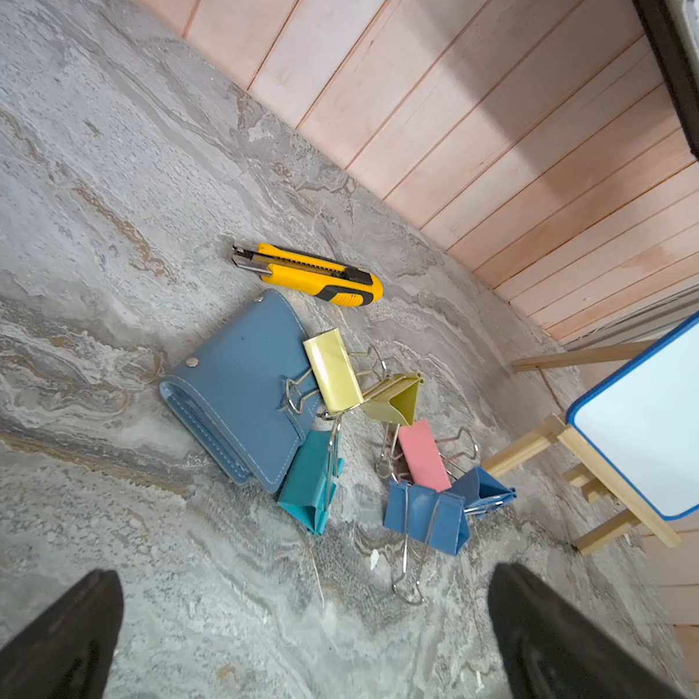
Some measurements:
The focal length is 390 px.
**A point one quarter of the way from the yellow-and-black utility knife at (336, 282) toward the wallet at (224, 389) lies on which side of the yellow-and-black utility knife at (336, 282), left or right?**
left

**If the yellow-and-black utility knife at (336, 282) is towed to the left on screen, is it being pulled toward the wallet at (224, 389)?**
yes

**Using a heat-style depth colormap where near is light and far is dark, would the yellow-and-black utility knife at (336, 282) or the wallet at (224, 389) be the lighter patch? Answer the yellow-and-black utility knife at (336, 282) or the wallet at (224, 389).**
the wallet

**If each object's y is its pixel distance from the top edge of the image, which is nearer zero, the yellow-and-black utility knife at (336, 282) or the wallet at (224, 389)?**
the yellow-and-black utility knife

